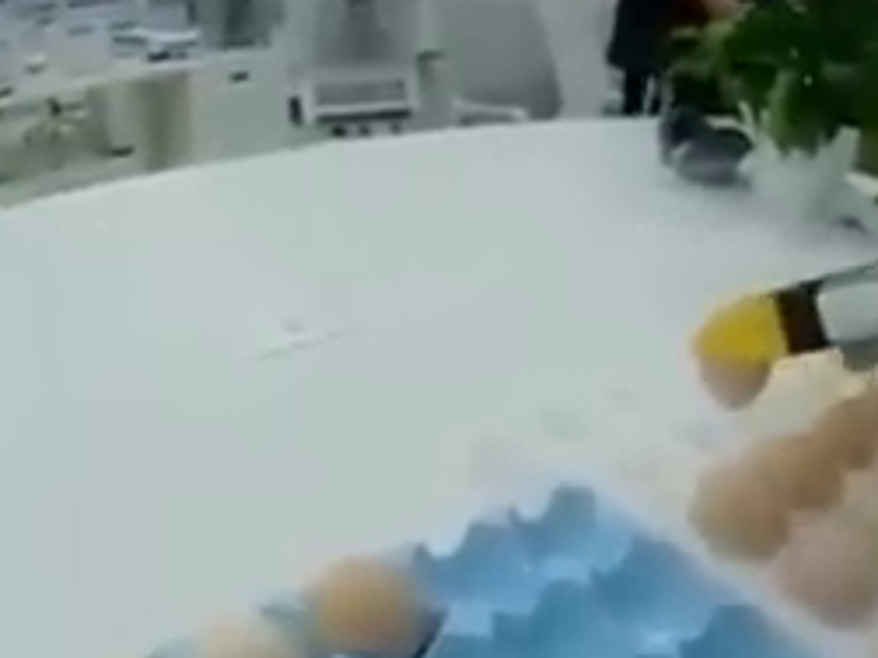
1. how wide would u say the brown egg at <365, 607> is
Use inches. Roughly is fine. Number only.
2
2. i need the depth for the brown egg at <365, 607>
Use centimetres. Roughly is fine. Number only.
25
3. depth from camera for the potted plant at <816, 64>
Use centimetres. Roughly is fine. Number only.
75
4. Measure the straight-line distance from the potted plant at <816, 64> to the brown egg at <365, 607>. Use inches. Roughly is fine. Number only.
32
